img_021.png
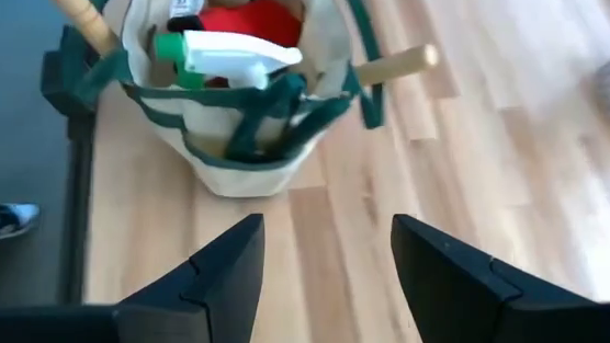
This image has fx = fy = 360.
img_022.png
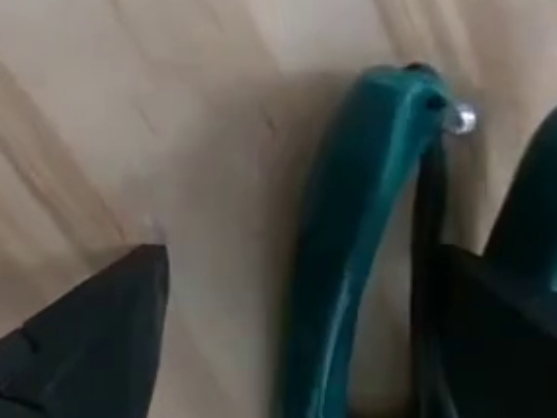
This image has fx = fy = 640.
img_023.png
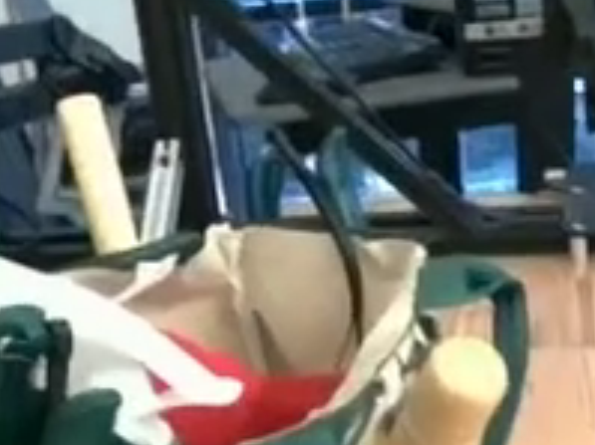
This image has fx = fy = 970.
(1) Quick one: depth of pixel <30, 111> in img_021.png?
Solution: 47.4 inches
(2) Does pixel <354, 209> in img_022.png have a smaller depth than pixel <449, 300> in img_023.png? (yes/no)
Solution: yes
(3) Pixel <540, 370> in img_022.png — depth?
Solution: 3.0 inches
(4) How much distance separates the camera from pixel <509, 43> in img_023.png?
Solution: 23.6 inches
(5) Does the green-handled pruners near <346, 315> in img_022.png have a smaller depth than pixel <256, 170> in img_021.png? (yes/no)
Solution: yes
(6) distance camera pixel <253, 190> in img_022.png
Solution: 3.9 inches
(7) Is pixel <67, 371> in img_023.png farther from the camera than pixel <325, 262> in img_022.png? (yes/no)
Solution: yes
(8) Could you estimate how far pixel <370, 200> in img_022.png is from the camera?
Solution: 3.6 inches
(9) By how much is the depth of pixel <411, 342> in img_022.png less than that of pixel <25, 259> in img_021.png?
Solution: 36.4 inches
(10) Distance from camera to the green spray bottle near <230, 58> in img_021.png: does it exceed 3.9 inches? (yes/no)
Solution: yes
